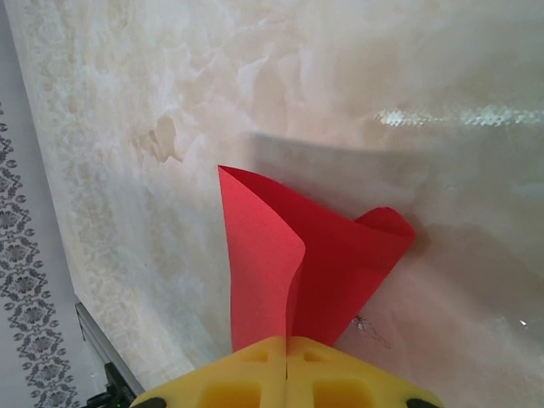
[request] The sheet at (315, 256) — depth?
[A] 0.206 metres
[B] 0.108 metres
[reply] B
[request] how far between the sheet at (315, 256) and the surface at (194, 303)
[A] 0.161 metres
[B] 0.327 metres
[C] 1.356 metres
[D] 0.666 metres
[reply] A
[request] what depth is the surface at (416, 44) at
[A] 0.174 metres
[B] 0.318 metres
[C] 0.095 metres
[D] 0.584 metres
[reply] C
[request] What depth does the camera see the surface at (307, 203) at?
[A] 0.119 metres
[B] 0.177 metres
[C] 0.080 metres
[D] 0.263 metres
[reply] A
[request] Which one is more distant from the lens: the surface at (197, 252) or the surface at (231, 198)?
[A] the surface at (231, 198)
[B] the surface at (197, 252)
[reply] B
